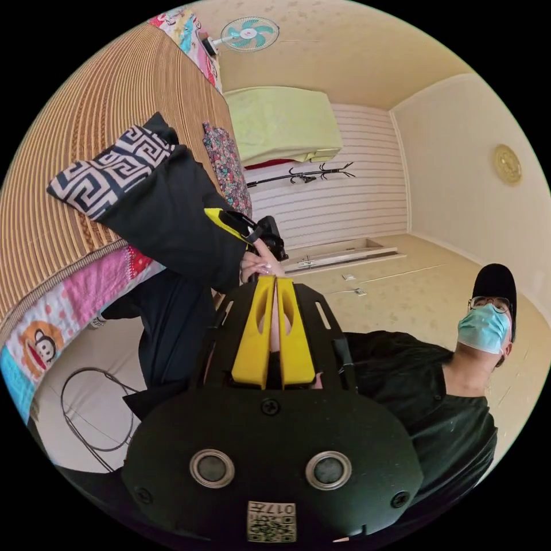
1. How far off is the surface at (332, 212) from whoever took this picture?
~7.7 ft
2. From the viewpoint of this shot, is the surface at (346, 206) under 10 ft away? Return a boolean.
true
3. How far away does the surface at (355, 220) sit from the point where this was shot?
~7.8 ft
